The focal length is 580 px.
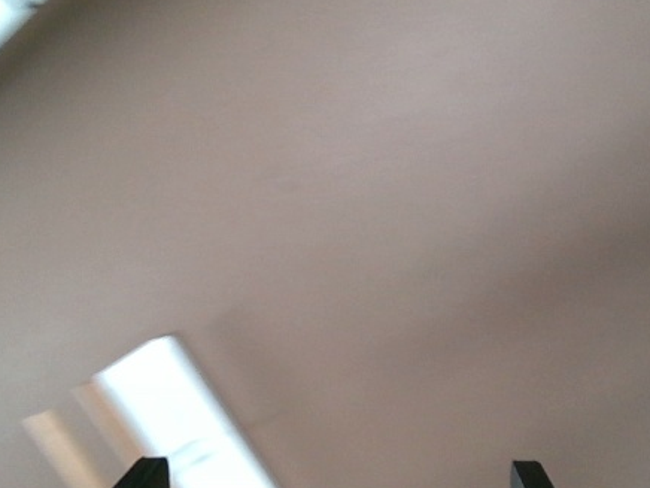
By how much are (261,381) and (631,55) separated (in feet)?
1.57

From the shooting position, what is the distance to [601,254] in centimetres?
50.3

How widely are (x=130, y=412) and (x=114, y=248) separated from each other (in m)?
0.20

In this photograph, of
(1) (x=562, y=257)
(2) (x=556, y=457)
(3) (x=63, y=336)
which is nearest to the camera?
(1) (x=562, y=257)

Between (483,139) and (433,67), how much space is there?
0.08m

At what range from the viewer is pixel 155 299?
653 mm

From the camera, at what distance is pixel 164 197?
24.49 inches

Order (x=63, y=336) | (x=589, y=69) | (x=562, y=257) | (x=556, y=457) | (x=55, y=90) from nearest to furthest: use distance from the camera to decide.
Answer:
(x=589, y=69) → (x=562, y=257) → (x=556, y=457) → (x=55, y=90) → (x=63, y=336)

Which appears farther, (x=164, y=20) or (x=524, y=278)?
(x=164, y=20)

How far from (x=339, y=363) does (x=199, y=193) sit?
0.23m

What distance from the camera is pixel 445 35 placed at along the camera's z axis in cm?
50.5

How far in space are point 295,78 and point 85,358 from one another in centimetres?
41.1

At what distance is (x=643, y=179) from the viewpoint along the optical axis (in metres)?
0.48

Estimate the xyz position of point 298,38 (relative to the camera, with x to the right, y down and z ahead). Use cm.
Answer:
(-2.3, -19.2, 54.4)

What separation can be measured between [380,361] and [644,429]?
0.864 ft

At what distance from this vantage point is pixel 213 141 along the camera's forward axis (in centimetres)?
59.2

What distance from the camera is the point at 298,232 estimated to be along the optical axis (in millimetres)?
586

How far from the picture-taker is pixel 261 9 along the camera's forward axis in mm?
549

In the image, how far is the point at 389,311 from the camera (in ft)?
1.89

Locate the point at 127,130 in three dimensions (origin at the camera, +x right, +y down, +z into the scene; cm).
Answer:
(-20.3, -11.7, 61.8)

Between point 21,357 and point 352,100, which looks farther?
point 21,357

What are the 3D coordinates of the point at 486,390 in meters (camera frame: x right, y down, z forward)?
(0.162, 0.146, 0.562)

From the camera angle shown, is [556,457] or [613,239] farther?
[556,457]
